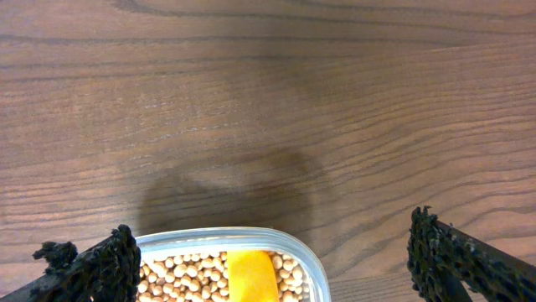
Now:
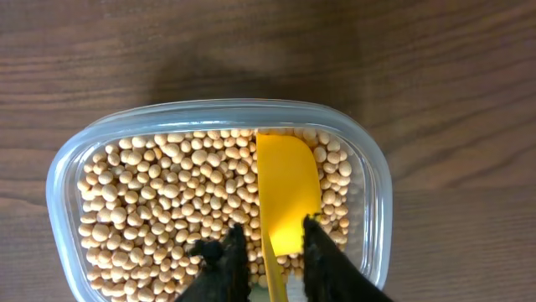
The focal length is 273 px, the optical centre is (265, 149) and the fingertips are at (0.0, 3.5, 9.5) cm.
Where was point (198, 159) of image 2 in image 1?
[179, 273]
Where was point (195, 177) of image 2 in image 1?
[177, 287]
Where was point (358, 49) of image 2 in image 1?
[304, 167]
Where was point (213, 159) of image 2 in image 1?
[191, 271]
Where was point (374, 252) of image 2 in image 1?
out of view
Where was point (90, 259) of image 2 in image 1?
out of view
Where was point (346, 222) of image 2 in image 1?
out of view
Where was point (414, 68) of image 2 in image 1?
[348, 179]
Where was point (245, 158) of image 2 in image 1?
[218, 267]
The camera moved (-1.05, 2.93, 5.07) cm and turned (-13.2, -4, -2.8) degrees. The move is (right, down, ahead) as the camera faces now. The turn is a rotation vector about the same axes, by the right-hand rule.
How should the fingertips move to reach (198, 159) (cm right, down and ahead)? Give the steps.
Same point in image 1: (179, 273)
Lens distortion: small
Corrected for the turn = (179, 273) rotated by (13.2, 4, 2.8) degrees = (201, 198)
Parallax in y = 198 − 159 = 39 px
Pixels from centre = 198 − 149 = 49 px
Depth = (focal length × move down − pixels from centre × move ahead) ÷ parallax = (273 × 2.93 − 49 × 5.07) ÷ 39 = (799.89 − 248.43) ÷ 39 = 551.46 ÷ 39 = 14.1 cm
Right of the camera = (x − centre x) × depth ÷ focal length = (198 − 265) × 14.1 ÷ 273 = -3.5 cm
Down from the camera = (y − centre y) × depth ÷ focal length = (159 − 149) × 14.1 ÷ 273 = 0.5 cm
Offset = (right, down, depth) − fingertips = (-3.5, 0.5, 14.1) − (0.0, 3.5, 9.5) = (-3.5, -3.0, 4.6) cm
Between the fingers? no
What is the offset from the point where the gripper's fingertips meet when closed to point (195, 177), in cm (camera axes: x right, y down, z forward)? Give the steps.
Same point in image 1: (177, 287)
Lens distortion: small
Corrected for the turn = (177, 287) rotated by (13.2, 4, 2.8) degrees = (199, 210)
Parallax in y = 210 − 177 = 33 px
Pixels from centre = 210 − 149 = 61 px
Depth = (focal length × move down − pixels from centre × move ahead) ÷ parallax = (273 × 2.93 − 61 × 5.07) ÷ 33 = (799.89 − 309.27) ÷ 33 = 490.62 ÷ 33 = 14.9 cm
Right of the camera = (x − centre x) × depth ÷ focal length = (195 − 265) × 14.9 ÷ 273 = -3.8 cm
Down from the camera = (y − centre y) × depth ÷ focal length = (177 − 149) × 14.9 ÷ 273 = 1.5 cm
Offset = (right, down, depth) − fingertips = (-3.8, 1.5, 14.9) − (0.0, 3.5, 9.5) = (-3.8, -2.0, 5.4) cm
Between the fingers? no
